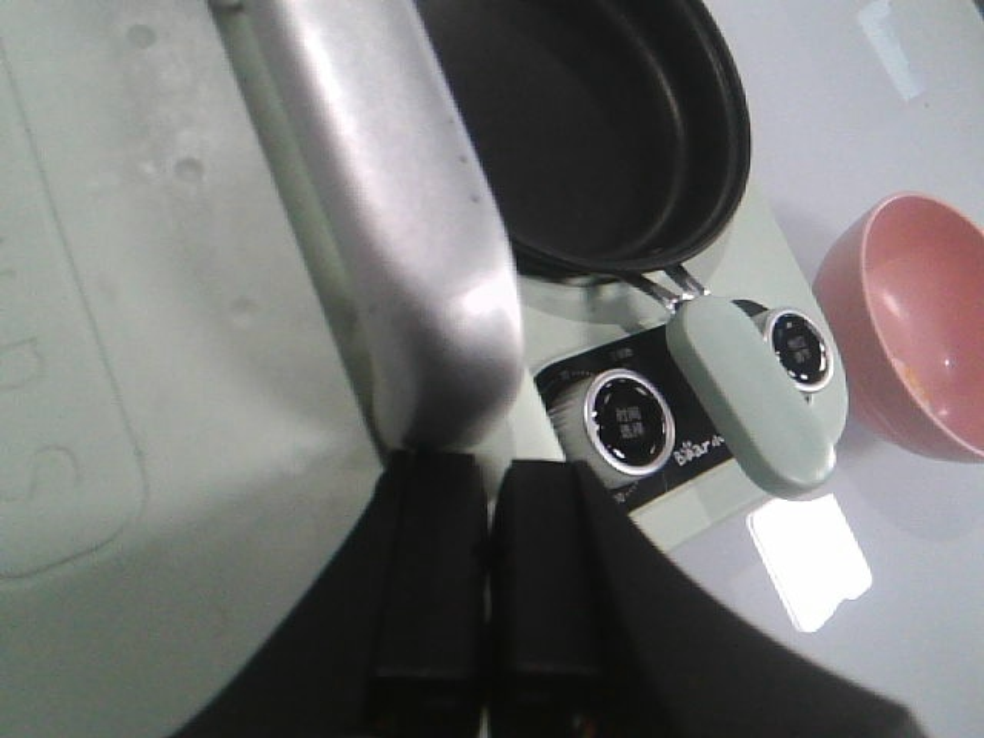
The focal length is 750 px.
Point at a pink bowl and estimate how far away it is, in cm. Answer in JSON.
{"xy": [900, 280], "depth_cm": 39.6}
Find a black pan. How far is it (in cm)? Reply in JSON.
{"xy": [603, 106], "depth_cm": 28.5}
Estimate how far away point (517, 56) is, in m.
0.274
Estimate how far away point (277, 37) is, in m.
0.099
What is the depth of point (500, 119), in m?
0.260
